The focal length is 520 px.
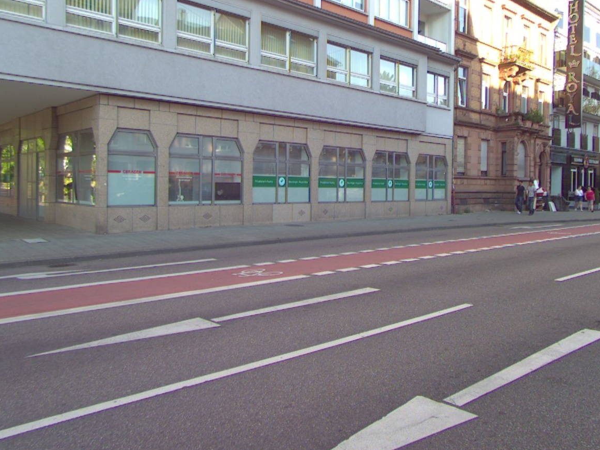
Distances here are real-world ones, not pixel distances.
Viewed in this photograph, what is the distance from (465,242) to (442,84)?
600 inches

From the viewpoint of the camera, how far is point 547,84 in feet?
117

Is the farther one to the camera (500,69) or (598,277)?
(500,69)

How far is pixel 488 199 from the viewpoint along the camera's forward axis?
1211 inches

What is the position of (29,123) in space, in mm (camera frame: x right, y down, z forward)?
(-10300, -3720, 19122)

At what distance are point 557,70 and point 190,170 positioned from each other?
31.3 meters

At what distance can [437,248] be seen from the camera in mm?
13386

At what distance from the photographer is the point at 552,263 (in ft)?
35.7

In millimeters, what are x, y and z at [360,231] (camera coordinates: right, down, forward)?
(2084, 204, 17870)

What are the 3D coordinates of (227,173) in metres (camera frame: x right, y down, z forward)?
(-2.57, -1.75, 18.00)

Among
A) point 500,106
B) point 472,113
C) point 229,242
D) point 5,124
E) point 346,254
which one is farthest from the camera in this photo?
point 500,106

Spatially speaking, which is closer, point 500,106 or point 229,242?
point 229,242

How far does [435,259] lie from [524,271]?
203 centimetres

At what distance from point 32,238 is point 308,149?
1080cm

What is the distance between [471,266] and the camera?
33.6 ft

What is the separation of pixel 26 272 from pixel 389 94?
57.7 ft

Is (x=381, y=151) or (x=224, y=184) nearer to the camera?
(x=224, y=184)

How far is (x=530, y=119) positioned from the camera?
100 ft

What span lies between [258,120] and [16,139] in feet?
33.5

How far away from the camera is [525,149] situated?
32.0m

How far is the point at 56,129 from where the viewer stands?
17373mm

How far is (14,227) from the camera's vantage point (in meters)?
15.9

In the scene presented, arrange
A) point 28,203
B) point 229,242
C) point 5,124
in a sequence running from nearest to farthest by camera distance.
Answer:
1. point 229,242
2. point 28,203
3. point 5,124
